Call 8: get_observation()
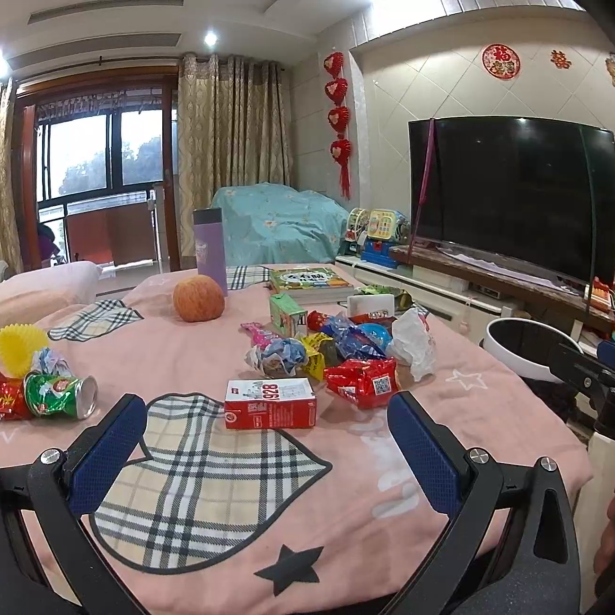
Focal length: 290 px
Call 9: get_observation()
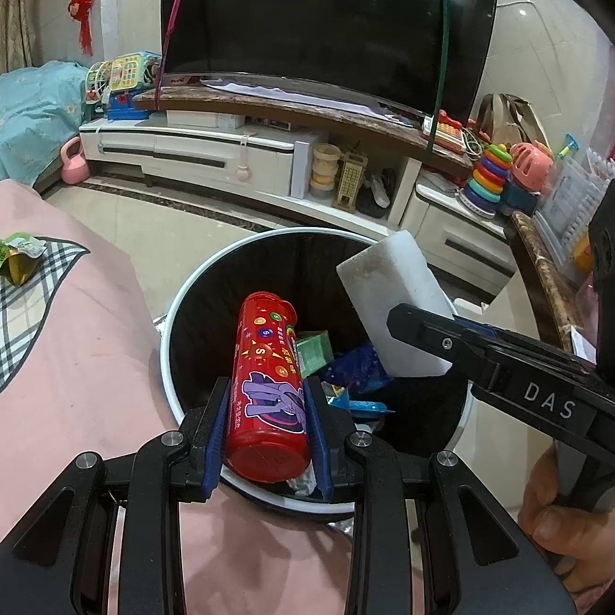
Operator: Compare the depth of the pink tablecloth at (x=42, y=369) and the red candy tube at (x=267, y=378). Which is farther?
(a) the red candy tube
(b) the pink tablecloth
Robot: b
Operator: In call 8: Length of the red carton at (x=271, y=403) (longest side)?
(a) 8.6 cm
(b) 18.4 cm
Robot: a
